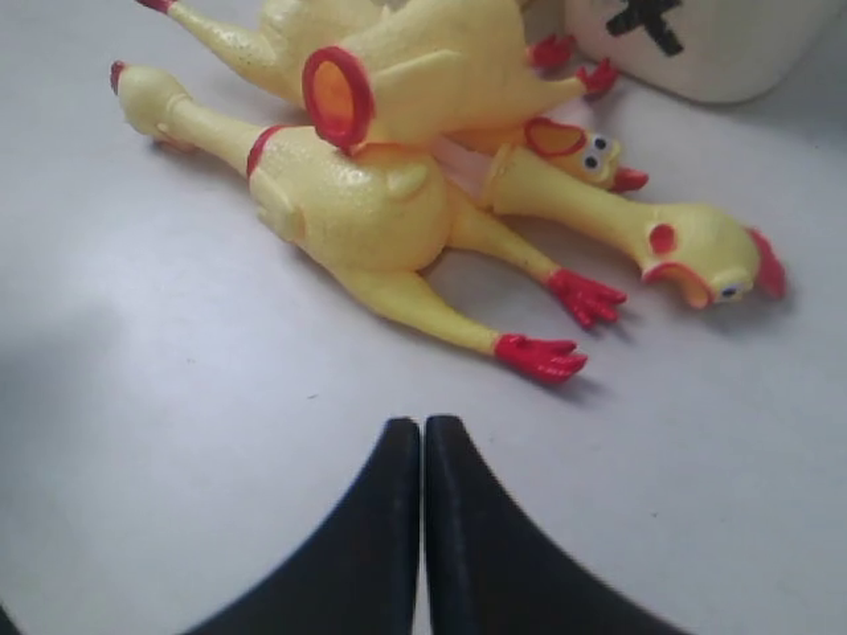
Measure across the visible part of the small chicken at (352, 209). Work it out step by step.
Actual size ≈ 7.8 cm
Edges: (316, 260), (397, 147)
Apparent size = √((397 − 316)² + (260 − 147)²) = 139 px
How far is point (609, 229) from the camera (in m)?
0.356
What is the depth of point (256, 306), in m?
0.391
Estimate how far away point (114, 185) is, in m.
0.462
